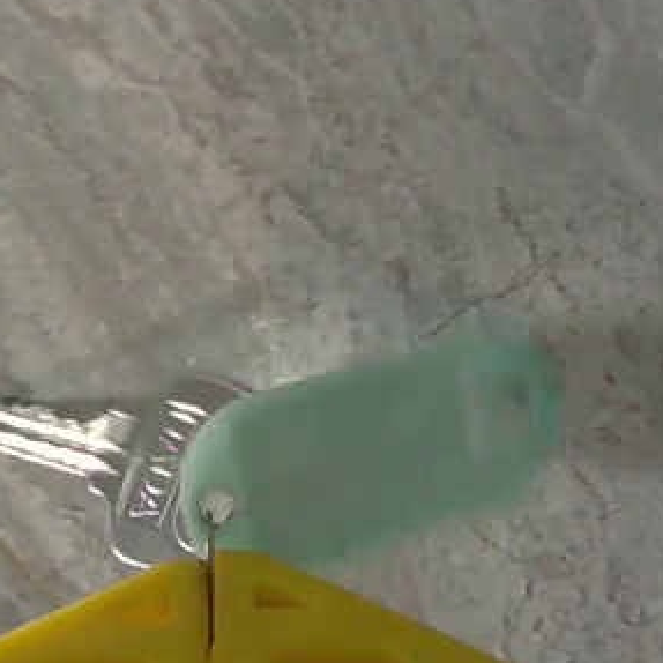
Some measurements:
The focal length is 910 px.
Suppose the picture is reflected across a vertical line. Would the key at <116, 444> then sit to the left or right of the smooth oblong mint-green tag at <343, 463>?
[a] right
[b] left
a
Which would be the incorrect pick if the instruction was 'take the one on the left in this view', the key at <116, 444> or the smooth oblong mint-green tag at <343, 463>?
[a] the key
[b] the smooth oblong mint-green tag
b
